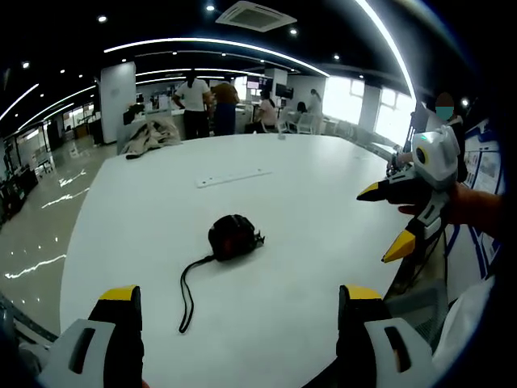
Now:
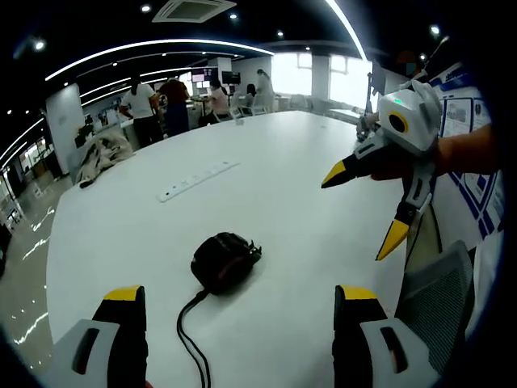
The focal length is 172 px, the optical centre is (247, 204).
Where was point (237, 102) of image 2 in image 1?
[285, 116]
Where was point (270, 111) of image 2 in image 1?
[315, 132]
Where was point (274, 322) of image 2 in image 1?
[255, 294]
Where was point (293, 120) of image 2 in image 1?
[334, 146]
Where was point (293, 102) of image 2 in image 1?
[340, 128]
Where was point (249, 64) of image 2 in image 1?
[303, 81]
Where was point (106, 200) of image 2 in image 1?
[149, 174]
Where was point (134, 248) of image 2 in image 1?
[166, 214]
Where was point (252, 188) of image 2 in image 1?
[274, 195]
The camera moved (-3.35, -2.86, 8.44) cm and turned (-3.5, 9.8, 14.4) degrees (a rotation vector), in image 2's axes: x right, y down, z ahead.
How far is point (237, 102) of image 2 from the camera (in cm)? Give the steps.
Match in image 1: (285, 116)
Lens distortion: too large to triangulate
Estimated depth ≈ 298.6 cm
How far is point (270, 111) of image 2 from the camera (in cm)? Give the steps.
Match in image 1: (315, 132)
Lens distortion: too large to triangulate
Estimated depth ≈ 358.7 cm
